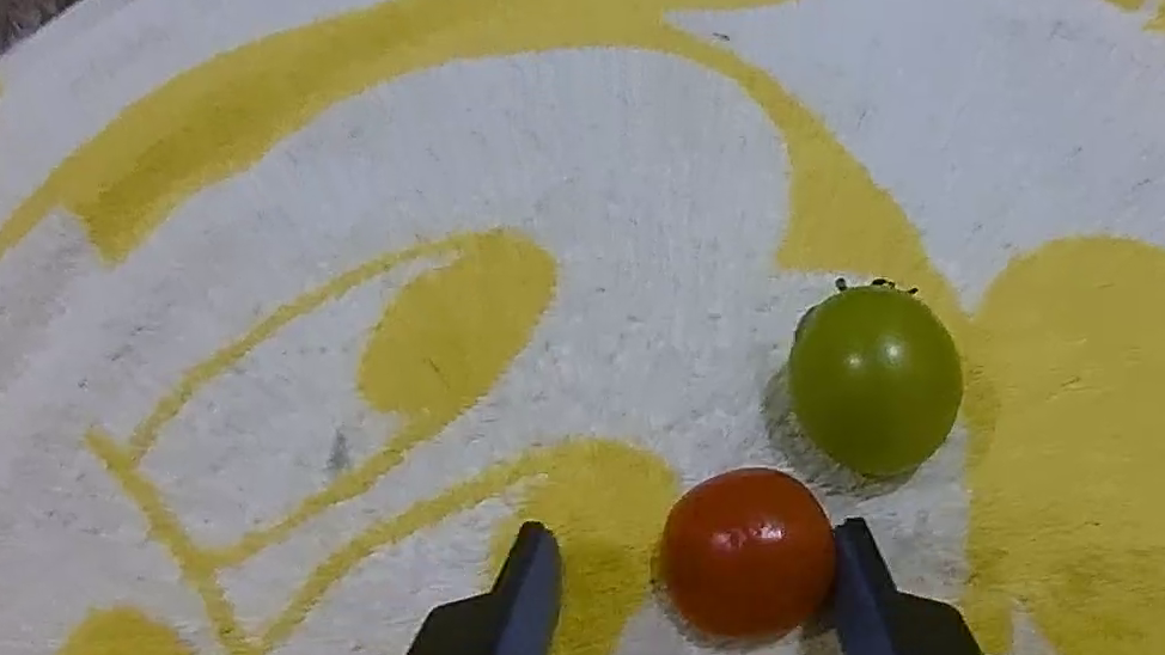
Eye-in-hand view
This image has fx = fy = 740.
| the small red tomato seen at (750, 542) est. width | 2.7 centimeters. |
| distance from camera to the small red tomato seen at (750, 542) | 10.9 centimeters. |
